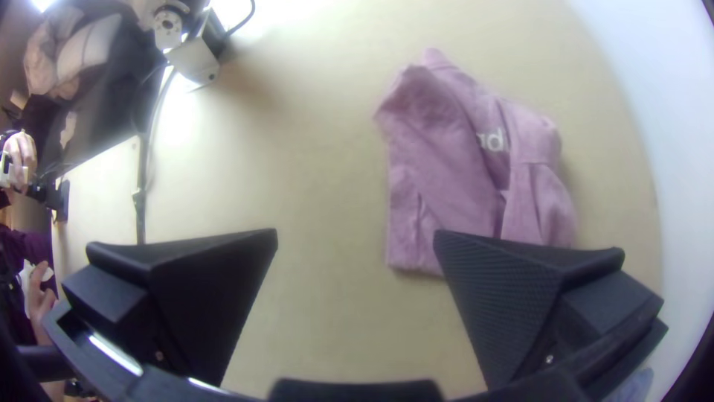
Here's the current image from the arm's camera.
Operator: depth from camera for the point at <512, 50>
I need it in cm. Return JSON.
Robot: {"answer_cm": 26.8}
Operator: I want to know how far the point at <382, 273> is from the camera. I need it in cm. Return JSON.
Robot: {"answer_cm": 20.1}
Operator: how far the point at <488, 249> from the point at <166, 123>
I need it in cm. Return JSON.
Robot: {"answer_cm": 34.2}
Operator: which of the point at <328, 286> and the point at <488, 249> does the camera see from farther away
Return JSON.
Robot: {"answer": "point at <328, 286>"}
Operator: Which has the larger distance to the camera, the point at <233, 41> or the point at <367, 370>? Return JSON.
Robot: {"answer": "point at <233, 41>"}
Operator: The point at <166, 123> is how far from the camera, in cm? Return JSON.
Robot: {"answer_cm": 25.0}
